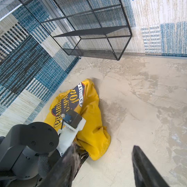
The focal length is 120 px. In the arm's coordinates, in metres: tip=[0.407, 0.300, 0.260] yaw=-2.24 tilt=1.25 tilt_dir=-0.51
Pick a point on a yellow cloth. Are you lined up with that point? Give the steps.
Yellow cloth: pixel (90, 114)
Spot straight below the gripper: (151, 183)
Gap right in the image ≈ -0.129 m
Gap up in the image ≈ 0.162 m
Image right, in the arm's axes = (cos(yaw), sin(yaw)) = (cos(-2.24), sin(-2.24)) = (-0.620, -0.784)
Image up, in the arm's axes = (-sin(yaw), cos(yaw)) = (0.784, -0.620)
Move = gap right × image right + gap up × image up = -0.129 × (-0.620, -0.784) + 0.162 × (0.784, -0.620) = (0.207, 0.001) m
Goal = tip + move = (0.407, 0.300) + (0.207, 0.001) = (0.614, 0.301) m
Distance to move = √(0.207² + 0.001²) = 0.207 m
Lined up (within 0.02 m)? 0.207 ≥ 0.02, so no
